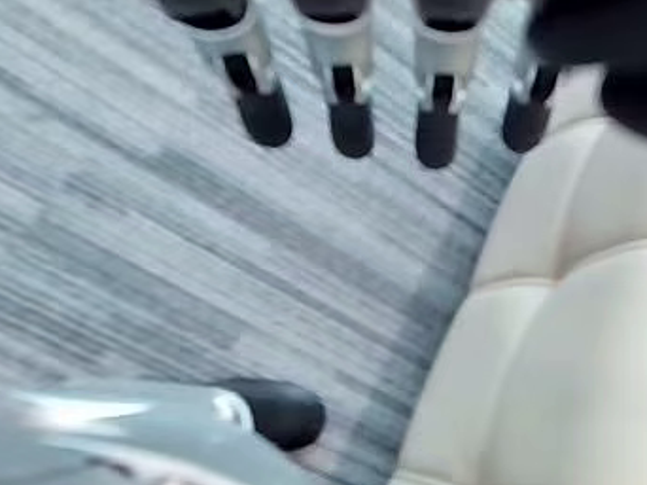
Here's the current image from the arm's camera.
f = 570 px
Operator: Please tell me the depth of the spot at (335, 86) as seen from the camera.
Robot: about 17.9 centimetres
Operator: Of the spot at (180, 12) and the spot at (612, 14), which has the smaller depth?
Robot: the spot at (612, 14)
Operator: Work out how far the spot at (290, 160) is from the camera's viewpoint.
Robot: about 53.3 centimetres
